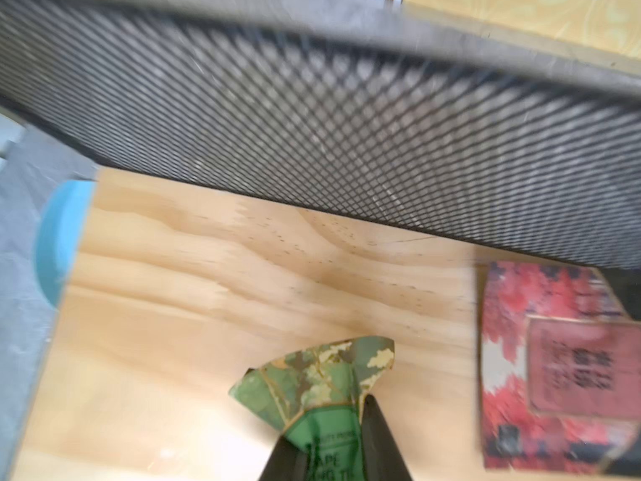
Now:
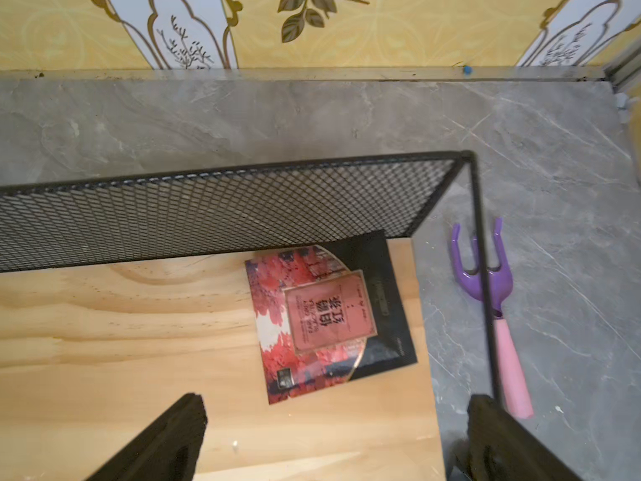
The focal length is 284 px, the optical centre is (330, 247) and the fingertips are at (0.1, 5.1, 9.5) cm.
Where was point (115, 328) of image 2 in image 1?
[296, 296]
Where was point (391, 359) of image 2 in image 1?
out of view
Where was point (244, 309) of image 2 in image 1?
[464, 324]
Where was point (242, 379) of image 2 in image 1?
[448, 419]
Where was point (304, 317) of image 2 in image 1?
[550, 363]
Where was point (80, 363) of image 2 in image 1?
[245, 327]
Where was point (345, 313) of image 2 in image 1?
[616, 378]
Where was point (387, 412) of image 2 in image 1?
out of view
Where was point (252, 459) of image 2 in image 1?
out of view
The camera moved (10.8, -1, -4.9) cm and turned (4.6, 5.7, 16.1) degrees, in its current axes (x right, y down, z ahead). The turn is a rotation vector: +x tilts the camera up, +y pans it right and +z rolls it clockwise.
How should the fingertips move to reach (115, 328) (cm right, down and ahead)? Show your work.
Match in image 1: (296, 296)
Lens distortion: small
Corrected for the turn = (296, 296) rotated by (-4.6, -5.7, -16.1) degrees = (285, 332)
Parallax in x = 285 - 115 = 170 px
Pixels from centre = 285 - 330 = -45 px
Depth = (focal length * move right - pixels from centre * move ahead) / parallax = (284 * 10.8 - (-45) * (-4.9)) / 170 = (3067.2 - 220.5) / 170 = 2846.7 / 170 = 16.7 cm
Right of the camera: about -12.7 cm
Down from the camera: about 4.4 cm
From the fingertips = (right, down, depth) - fingertips = (-12.7, 4.4, 16.7) - (0.1, 5.1, 9.5) = (-12.8, -0.7, 7.2) cm
Between the fingers? no
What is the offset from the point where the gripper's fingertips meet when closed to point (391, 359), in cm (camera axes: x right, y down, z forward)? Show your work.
Match in image 1: out of view, so can't triangulate
Estimated depth: about 17.4 cm
Right of the camera: about 3.7 cm
Down from the camera: about 6.4 cm
From the fingertips = (right, down, depth) - fingertips = (3.7, 6.4, 17.4) - (0.1, 5.1, 9.5) = (3.6, 1.3, 7.9) cm
Between the fingers? no
